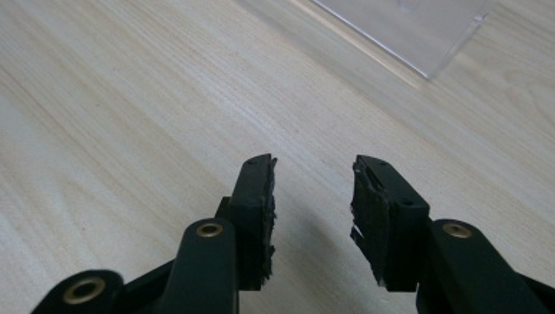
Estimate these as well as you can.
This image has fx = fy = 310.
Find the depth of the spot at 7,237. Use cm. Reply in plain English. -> It's 12 centimeters away.
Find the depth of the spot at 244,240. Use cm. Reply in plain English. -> It's 7 centimeters away.
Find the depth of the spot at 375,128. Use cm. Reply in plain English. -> It's 15 centimeters away.
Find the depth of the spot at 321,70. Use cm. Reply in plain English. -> It's 16 centimeters away.
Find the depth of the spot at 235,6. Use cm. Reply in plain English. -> It's 18 centimeters away.
